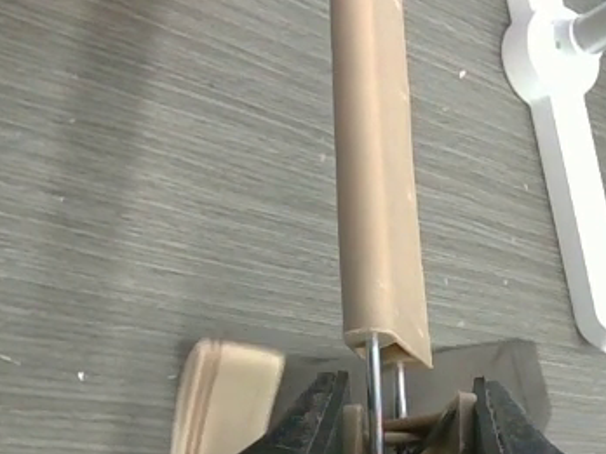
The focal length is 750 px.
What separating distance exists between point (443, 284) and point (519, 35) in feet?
0.529

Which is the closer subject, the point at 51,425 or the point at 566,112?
the point at 51,425

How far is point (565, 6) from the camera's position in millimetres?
456

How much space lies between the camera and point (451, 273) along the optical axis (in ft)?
1.346

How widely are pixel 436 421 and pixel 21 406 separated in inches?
8.70

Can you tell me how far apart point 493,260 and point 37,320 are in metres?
0.242

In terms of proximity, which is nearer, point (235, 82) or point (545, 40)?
point (235, 82)

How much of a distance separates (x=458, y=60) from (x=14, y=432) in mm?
304

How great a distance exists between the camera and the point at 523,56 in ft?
1.454

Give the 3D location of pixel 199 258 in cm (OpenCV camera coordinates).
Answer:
(-4.5, 1.5, 35.0)

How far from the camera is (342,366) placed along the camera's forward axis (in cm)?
36.7

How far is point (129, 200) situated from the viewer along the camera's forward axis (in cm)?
34.2

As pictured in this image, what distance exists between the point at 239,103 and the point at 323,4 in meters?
0.078

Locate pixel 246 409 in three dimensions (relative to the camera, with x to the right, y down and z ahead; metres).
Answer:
(-0.025, 0.083, 0.341)

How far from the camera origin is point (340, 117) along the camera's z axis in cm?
15.4

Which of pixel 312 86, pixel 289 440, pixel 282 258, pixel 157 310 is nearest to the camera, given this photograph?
pixel 289 440

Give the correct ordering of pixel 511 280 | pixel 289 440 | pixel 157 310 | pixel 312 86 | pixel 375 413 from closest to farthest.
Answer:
pixel 289 440 → pixel 375 413 → pixel 157 310 → pixel 312 86 → pixel 511 280

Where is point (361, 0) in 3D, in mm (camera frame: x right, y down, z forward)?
(13, -47, 163)

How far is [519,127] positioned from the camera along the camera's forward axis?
1.493 feet

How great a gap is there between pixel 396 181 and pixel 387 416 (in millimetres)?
46

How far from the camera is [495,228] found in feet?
1.412

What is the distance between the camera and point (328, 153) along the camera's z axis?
1.282ft
